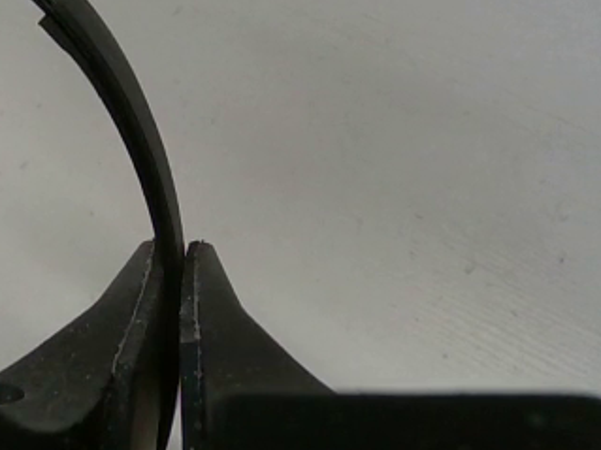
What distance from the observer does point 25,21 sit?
52.4 cm

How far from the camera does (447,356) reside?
40.9cm

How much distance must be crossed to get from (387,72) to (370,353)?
0.552 ft

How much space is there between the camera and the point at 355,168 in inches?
17.52

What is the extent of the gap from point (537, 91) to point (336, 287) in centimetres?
16.0

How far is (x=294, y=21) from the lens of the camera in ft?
1.567

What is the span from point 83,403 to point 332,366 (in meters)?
0.359

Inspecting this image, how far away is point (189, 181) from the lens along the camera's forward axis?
0.465 m

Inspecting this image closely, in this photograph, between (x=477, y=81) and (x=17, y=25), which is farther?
(x=17, y=25)

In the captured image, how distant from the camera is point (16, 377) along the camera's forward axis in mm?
77

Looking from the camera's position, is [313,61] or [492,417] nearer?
[492,417]

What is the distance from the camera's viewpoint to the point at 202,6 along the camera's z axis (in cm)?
49.5

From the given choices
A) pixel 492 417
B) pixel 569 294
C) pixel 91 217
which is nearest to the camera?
pixel 492 417

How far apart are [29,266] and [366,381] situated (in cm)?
22.9

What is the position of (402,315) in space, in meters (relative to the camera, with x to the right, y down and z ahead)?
(0.055, 0.049, 0.419)

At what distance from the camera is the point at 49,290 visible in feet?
1.527

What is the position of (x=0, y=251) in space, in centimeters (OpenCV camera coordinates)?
(-20.2, 1.8, 48.0)

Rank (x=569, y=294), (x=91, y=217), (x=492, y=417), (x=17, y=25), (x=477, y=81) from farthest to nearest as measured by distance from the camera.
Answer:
(x=17, y=25)
(x=91, y=217)
(x=477, y=81)
(x=569, y=294)
(x=492, y=417)

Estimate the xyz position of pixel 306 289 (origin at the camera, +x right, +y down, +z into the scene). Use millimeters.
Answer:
(2, 36, 433)

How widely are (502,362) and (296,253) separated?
4.93 inches

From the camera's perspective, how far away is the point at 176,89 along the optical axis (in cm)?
48.3

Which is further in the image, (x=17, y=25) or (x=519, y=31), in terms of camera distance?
(x=17, y=25)

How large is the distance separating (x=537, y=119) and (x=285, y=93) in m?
0.149
